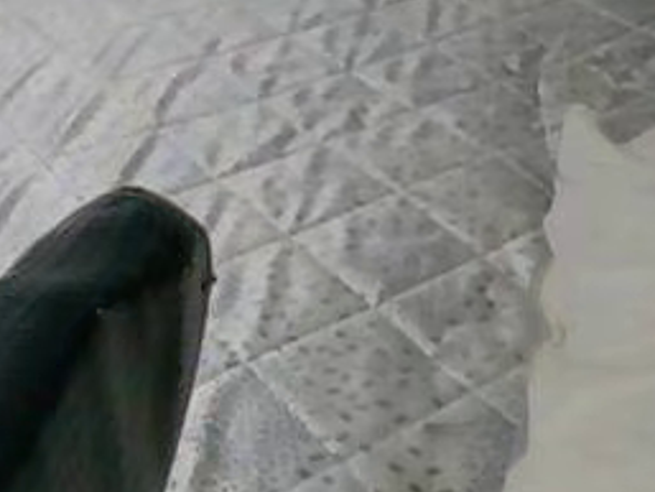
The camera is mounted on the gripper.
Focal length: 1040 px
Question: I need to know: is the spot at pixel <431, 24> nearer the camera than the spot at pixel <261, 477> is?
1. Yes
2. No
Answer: 2

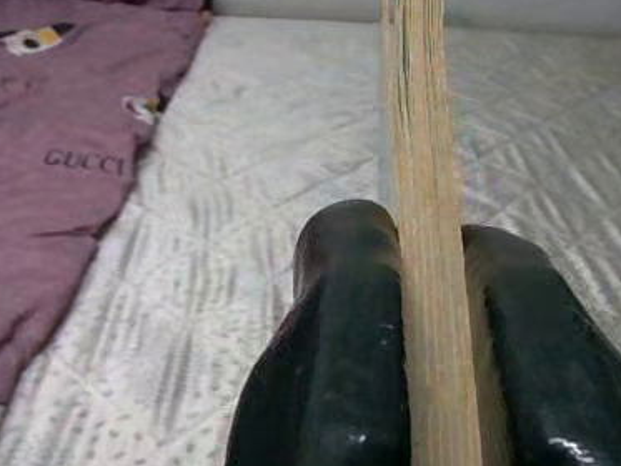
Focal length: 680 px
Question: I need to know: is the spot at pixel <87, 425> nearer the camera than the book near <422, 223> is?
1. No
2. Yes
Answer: 1

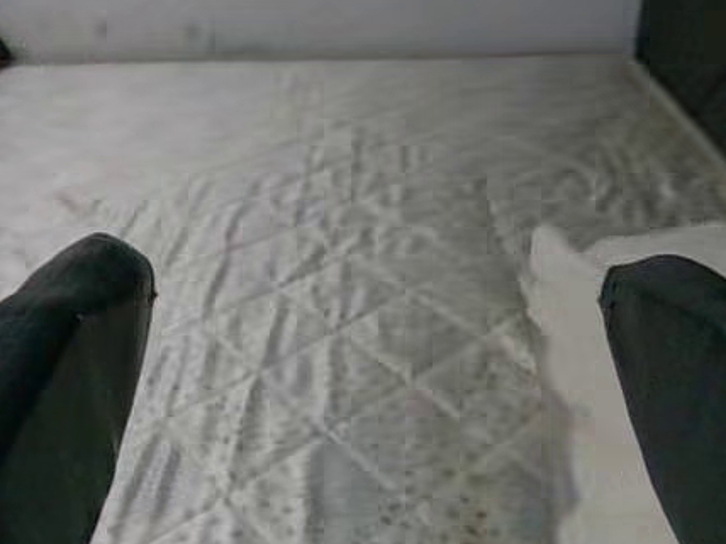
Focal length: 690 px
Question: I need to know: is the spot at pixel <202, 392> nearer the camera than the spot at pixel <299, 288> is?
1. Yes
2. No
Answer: 1

